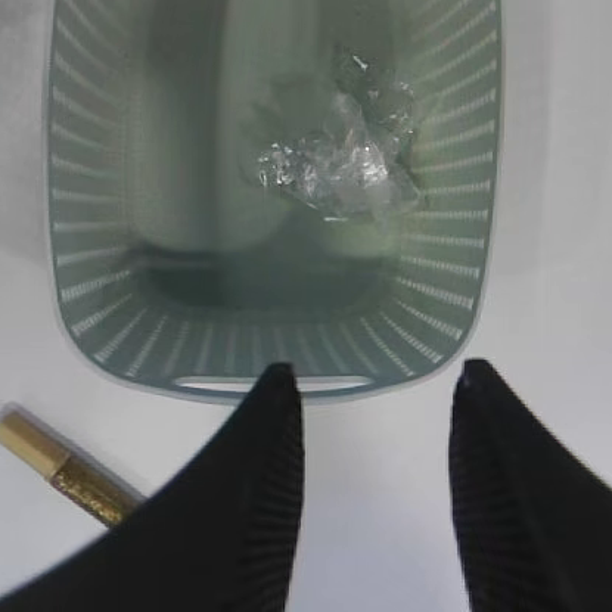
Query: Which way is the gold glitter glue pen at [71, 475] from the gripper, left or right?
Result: left
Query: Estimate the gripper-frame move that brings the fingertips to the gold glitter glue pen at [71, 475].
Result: 12.7 centimeters left, then 15.0 centimeters down, then 14.4 centimeters forward
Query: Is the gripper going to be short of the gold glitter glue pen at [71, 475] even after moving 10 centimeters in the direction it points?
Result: yes
